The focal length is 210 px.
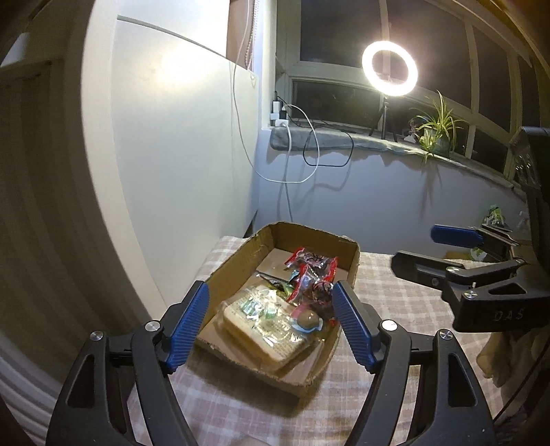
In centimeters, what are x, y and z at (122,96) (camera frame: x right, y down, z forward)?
(-14.7, -13.0, 14.0)

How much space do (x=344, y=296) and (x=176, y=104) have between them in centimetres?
29.9

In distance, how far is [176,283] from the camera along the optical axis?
0.998 feet

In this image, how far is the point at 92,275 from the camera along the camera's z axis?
8.31 inches

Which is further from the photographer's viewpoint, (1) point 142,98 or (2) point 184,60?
(2) point 184,60

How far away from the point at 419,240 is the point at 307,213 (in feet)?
1.797

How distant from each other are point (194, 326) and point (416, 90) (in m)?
1.768

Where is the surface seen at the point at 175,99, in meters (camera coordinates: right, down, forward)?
(-0.131, -0.176, 0.229)

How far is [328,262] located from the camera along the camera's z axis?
338mm

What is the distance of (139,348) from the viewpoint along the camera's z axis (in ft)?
0.196

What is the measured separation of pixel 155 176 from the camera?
23.0 cm

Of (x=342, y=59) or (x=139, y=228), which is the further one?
(x=342, y=59)

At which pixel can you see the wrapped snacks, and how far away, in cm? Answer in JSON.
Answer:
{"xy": [275, 309], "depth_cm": 25.1}

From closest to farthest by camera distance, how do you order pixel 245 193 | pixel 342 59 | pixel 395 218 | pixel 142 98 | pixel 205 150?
1. pixel 142 98
2. pixel 205 150
3. pixel 245 193
4. pixel 395 218
5. pixel 342 59

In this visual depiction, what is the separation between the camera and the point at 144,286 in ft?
0.700

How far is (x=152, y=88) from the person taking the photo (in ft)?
0.590

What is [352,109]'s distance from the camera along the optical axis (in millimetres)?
1241

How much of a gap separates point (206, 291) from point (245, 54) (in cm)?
77.3
